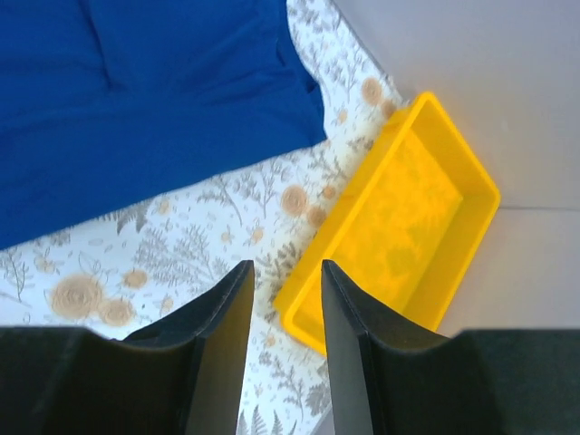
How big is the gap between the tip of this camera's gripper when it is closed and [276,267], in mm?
314

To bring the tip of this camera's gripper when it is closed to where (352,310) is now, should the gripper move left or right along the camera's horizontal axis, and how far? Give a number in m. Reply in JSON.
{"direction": "right", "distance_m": 0.017}

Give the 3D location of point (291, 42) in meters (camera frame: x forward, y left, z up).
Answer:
(0.430, -0.001, 0.218)

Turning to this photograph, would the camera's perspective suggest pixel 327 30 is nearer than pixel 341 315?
No

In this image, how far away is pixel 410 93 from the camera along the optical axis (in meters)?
0.543

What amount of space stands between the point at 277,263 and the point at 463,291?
31.5 cm

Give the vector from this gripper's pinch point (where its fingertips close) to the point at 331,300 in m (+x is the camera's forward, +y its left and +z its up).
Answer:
(-0.037, -0.014, -0.006)

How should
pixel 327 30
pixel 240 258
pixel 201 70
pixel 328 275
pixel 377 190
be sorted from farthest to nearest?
pixel 377 190
pixel 327 30
pixel 240 258
pixel 201 70
pixel 328 275

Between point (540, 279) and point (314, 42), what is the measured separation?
45.0 centimetres

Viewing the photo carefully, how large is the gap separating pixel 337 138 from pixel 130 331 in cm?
34.9

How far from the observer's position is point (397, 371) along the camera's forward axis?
49mm

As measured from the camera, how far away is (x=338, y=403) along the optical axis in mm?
96

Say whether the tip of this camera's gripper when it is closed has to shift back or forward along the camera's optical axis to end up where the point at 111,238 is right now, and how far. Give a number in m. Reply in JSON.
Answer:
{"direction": "forward", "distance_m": 0.211}

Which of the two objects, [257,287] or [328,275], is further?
[257,287]

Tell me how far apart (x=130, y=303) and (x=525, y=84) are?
1.694ft

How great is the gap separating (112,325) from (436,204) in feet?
1.663

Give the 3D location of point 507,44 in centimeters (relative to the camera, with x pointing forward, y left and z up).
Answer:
(39.7, -24.4, 19.9)

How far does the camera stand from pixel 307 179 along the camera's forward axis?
1.547 ft

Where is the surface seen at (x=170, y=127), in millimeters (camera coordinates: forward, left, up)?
(369, 124, 98)

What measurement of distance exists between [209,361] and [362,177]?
426mm

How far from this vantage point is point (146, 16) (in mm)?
343

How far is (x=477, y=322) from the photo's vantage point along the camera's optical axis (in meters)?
0.517

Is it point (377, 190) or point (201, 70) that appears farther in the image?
point (377, 190)

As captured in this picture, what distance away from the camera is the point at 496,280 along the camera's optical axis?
54.0 cm

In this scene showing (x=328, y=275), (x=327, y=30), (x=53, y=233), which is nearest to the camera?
(x=328, y=275)

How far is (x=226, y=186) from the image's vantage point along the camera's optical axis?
1.366 feet

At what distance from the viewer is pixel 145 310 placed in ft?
1.256
